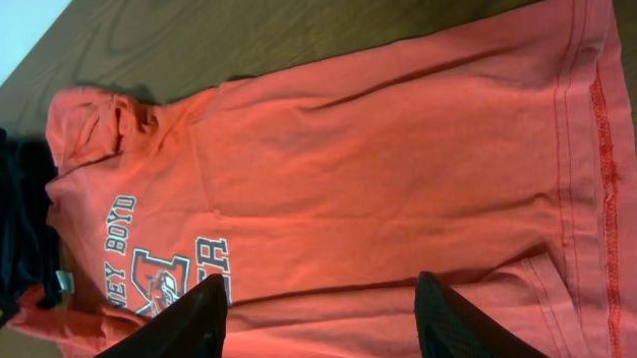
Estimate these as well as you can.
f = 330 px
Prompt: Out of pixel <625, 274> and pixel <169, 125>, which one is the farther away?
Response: pixel <169, 125>

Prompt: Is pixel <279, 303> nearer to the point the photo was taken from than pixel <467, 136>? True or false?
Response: false

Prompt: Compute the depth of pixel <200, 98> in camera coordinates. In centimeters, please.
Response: 36.2 cm

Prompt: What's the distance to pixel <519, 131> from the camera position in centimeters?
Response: 23.3 cm

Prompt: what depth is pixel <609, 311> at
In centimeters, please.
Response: 21.5 cm

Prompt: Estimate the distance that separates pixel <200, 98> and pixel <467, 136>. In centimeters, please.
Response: 27.3 cm

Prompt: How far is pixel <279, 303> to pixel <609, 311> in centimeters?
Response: 26.2 cm

